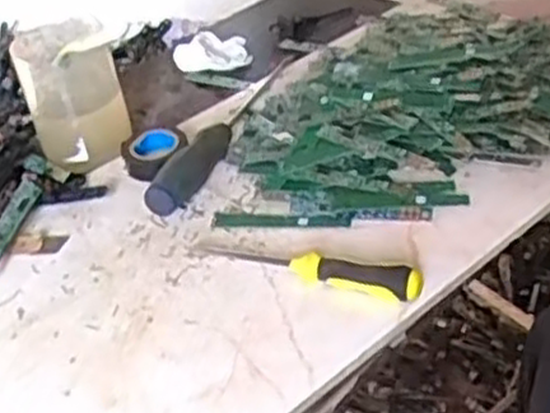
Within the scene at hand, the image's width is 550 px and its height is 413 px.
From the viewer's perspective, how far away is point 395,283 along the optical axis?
1.751 ft

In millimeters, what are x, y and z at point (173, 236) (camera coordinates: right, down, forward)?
(-71, 21, 617)

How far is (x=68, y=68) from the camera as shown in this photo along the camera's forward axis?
0.671 metres

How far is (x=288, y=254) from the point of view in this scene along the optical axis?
581mm

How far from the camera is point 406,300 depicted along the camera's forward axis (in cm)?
53.5

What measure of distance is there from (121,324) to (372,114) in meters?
0.239

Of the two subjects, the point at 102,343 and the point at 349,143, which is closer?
the point at 102,343

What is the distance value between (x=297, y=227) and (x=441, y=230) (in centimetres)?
9.9

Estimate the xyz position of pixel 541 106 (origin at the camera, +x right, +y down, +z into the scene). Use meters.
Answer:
(0.198, -0.074, 0.643)

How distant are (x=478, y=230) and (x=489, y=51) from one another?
0.167 metres

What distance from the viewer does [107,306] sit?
1.871 feet

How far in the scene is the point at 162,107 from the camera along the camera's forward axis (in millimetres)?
770

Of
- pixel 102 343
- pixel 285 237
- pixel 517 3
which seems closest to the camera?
pixel 102 343

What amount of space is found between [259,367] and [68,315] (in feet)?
0.443

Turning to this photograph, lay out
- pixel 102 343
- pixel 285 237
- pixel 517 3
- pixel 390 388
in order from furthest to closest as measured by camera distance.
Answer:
pixel 517 3, pixel 390 388, pixel 285 237, pixel 102 343

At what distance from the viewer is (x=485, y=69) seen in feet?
2.162

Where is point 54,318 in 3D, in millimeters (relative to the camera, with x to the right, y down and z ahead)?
(-141, 71, 566)

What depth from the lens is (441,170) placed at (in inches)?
24.65

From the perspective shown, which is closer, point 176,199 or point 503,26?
point 176,199

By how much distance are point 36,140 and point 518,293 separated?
1.962 feet

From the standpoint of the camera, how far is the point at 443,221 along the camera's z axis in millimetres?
592

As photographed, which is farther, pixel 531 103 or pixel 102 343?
pixel 531 103

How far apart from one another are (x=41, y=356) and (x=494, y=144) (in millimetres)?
342
